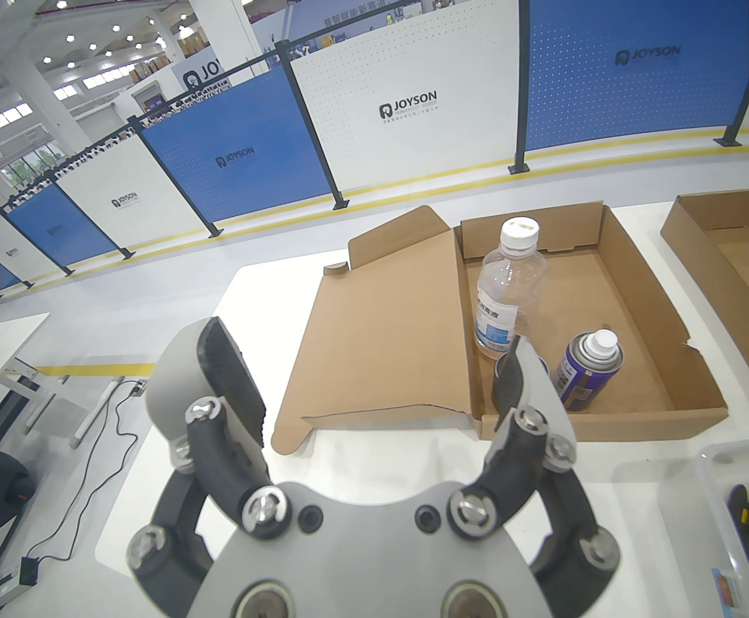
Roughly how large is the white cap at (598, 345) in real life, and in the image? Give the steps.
Physical span ≈ 2.6 cm
Edges: (586, 351), (617, 338)
Span in the image = √((617 − 586)² + (351 − 338)²) = 34 px
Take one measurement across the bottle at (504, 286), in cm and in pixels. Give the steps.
Physical span ≈ 5.9 cm
Edges: (478, 279), (539, 296)
Span in the image = √((539 − 478)² + (296 − 279)²) = 63 px
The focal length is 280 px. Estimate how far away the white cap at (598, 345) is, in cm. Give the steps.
Distance from the camera = focal length × physical span ÷ span in the image = 280 × 2.6 ÷ 34 = 21.4 cm
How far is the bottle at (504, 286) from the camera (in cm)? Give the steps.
Distance from the camera = focal length × physical span ÷ span in the image = 280 × 5.9 ÷ 63 = 26.2 cm
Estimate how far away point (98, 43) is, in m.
2.817
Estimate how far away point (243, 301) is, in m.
0.601
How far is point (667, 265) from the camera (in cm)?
37.0
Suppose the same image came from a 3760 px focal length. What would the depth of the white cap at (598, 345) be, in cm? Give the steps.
Distance from the camera = focal length × physical span ÷ span in the image = 3760 × 2.6 ÷ 34 = 287.5 cm
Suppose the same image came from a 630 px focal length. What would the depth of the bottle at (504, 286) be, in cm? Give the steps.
Distance from the camera = focal length × physical span ÷ span in the image = 630 × 5.9 ÷ 63 = 59.0 cm
